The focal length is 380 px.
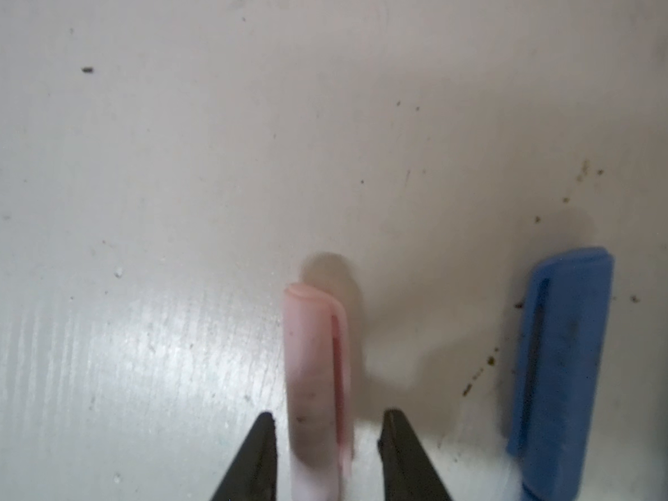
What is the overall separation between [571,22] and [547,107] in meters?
0.019

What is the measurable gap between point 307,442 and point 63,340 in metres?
0.081

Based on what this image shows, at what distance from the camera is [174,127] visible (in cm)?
10.0

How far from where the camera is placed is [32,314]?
0.116m

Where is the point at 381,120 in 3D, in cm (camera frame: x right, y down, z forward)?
(1.2, -3.1, 9.5)

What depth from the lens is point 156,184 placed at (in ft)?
0.339

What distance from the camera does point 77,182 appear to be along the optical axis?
0.106m

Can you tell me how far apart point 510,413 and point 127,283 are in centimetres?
11.3

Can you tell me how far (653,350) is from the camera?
0.099 m

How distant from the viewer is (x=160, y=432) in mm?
119

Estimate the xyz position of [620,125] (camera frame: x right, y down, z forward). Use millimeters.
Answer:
(69, -28, 89)

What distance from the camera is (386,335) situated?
0.106 metres

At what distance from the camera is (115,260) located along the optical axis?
10.9 cm

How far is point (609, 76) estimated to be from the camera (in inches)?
3.44

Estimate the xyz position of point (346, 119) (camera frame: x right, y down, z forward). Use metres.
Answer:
(0.003, -0.032, 0.095)

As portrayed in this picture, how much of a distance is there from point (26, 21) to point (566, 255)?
15.3 cm

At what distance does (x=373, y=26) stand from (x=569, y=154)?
56 mm

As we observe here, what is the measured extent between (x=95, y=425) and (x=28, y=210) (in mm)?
65
